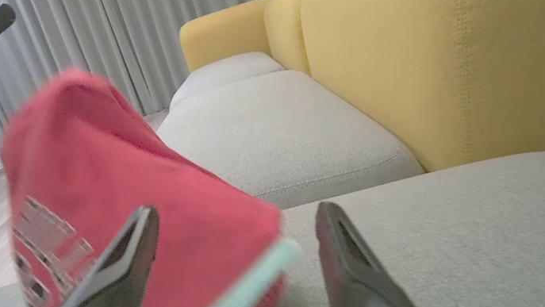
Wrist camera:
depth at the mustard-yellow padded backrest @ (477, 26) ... 52 centimetres
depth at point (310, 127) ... 76 centimetres
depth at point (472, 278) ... 27 centimetres
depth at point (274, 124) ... 81 centimetres
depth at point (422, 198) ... 40 centimetres
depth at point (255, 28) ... 273 centimetres
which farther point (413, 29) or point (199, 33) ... point (199, 33)
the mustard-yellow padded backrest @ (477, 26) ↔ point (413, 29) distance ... 11 centimetres
